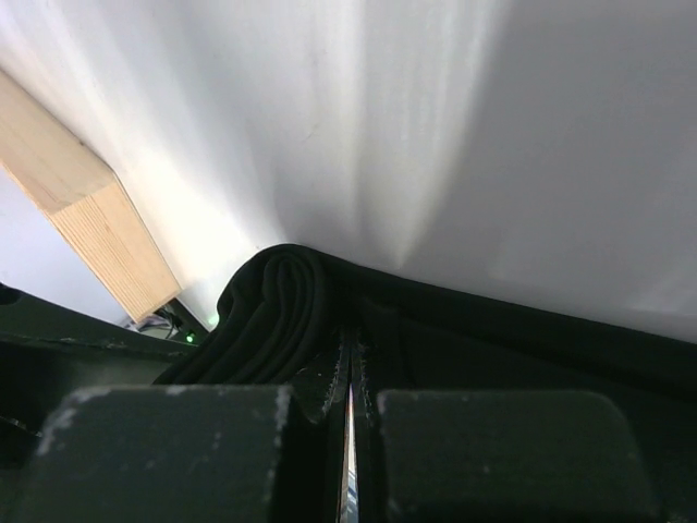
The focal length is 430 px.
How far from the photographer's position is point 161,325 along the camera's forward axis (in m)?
0.53

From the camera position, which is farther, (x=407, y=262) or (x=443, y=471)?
(x=407, y=262)

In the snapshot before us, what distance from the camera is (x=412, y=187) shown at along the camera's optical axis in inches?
3.47

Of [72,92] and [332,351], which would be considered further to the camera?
[72,92]

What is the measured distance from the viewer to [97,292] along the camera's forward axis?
0.73 metres

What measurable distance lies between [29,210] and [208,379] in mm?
615

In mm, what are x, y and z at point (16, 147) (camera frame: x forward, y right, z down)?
(338, -270, -94)

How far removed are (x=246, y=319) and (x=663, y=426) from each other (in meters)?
0.11

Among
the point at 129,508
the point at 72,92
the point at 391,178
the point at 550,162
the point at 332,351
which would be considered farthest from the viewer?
the point at 72,92

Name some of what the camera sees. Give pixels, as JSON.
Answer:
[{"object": "tie", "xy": [273, 306]}]

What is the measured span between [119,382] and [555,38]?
5.63 inches

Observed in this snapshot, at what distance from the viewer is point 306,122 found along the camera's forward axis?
10.1 centimetres

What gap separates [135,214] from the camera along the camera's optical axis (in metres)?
0.35

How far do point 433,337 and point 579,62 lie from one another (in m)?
0.07

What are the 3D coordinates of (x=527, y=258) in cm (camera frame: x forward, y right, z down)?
(7.8, 3.2, -0.1)

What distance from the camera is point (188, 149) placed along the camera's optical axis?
17.4cm

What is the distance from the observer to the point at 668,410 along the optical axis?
0.07 meters

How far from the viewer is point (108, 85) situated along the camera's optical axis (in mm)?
202
